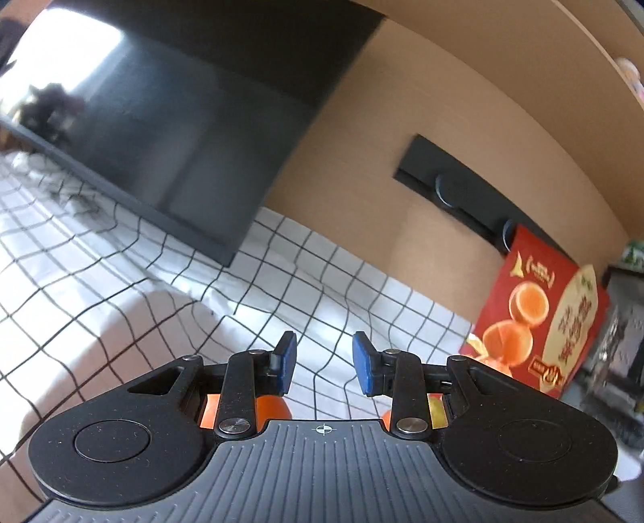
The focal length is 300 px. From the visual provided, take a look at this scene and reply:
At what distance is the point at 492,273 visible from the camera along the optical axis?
1.601ft

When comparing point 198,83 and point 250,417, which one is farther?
point 198,83

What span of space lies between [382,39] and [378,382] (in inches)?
22.39

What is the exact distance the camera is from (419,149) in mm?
444

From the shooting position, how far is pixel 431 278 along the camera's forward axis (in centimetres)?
48.2

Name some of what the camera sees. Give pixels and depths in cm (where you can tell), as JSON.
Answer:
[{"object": "dark monitor", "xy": [161, 141], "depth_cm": 30.4}, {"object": "orange", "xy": [274, 406]}]

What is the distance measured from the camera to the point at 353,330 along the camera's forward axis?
1.359 feet

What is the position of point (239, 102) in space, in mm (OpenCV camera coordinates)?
(-100, -193, 311)

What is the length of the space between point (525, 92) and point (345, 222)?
437 millimetres

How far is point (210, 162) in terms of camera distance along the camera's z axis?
31.1 cm

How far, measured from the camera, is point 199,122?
1.010 ft

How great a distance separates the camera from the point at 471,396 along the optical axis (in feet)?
0.23

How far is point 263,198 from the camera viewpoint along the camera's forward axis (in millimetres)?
318

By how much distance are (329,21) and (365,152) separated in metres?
0.22

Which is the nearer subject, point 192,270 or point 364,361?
point 364,361

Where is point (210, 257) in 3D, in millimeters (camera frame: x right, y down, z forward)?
(-123, -9, 314)

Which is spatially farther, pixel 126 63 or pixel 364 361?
pixel 126 63

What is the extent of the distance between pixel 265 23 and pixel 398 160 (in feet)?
0.97
